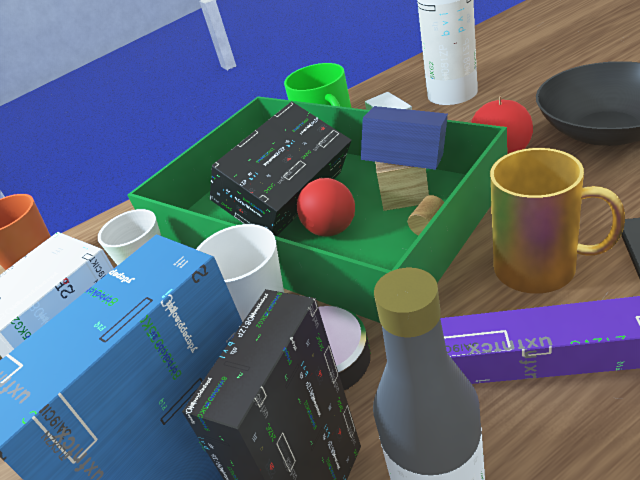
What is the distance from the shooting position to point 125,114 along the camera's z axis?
9.705ft

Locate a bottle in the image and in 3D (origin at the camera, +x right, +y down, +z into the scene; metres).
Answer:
(423,387), at (0.053, 0.075, 0.296)

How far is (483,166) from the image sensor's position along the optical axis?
0.628 meters

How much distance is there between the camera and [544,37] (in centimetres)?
99.0

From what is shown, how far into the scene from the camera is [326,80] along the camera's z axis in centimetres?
89.2

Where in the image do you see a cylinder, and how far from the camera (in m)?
(424, 213), 0.636 m

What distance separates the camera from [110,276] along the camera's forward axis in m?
0.381

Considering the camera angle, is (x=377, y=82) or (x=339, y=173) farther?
(x=377, y=82)

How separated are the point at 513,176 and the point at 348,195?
7.21 inches

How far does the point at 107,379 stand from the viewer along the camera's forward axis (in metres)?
0.333

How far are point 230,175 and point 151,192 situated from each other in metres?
0.142

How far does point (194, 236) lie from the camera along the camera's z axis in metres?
0.689

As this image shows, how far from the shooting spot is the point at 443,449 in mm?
309

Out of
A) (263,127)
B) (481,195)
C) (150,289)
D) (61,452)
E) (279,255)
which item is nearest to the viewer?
(61,452)

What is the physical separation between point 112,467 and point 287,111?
0.499m

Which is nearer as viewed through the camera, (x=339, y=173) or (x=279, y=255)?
(x=279, y=255)

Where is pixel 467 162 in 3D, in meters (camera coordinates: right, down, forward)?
(0.181, -0.095, 0.716)

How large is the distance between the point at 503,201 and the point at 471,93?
0.413 metres

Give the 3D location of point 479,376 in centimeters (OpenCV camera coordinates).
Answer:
(13.4, 11.5, 49.0)
